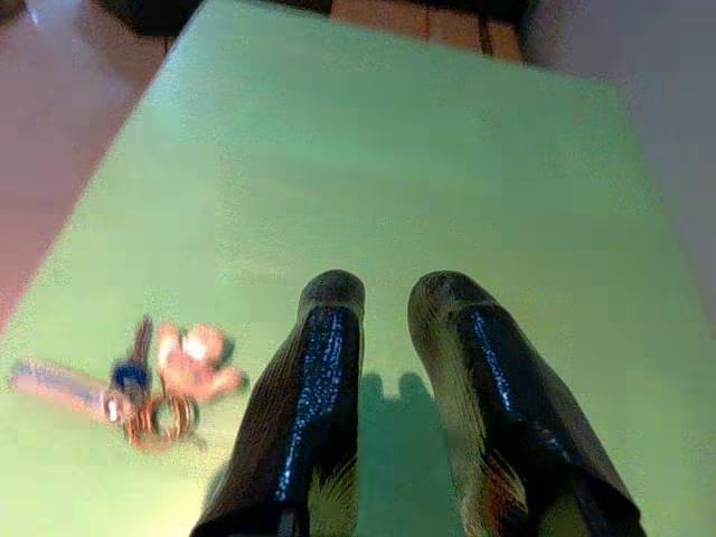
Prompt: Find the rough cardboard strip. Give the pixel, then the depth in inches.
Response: I don't see a rough cardboard strip.

Prompt: At which pixel can you see the keys, and how far away, in inches?
Response: (147, 385), 8.5 inches

Prompt: Where along the depth axis is pixel (77, 479), counting from the camera? I need it in inches. Reply in plain English.
Response: About 7.6 inches.

